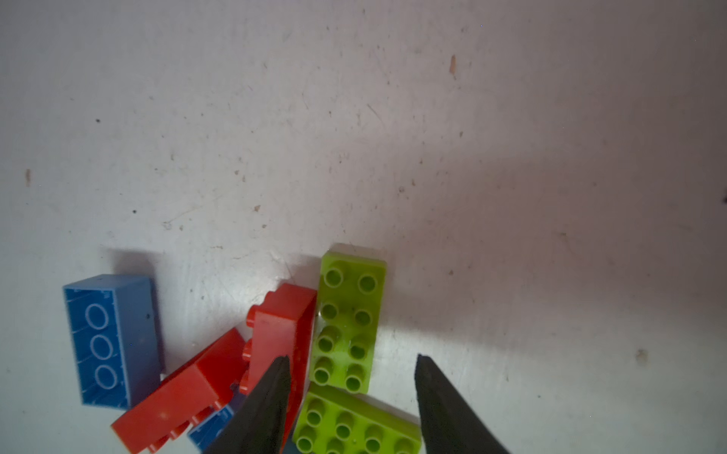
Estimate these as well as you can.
When the lime green brick at pixel x=352, y=276 and the blue brick at pixel x=112, y=316 are compared by distance to the fingertips, the closer is the lime green brick.
